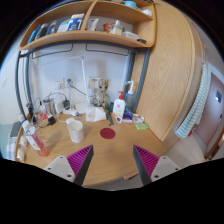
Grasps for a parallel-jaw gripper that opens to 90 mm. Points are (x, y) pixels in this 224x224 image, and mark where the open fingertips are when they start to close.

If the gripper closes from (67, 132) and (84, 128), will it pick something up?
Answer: Yes

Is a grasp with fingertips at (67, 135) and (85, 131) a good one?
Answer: Yes

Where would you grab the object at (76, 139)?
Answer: [[67, 131], [84, 128]]

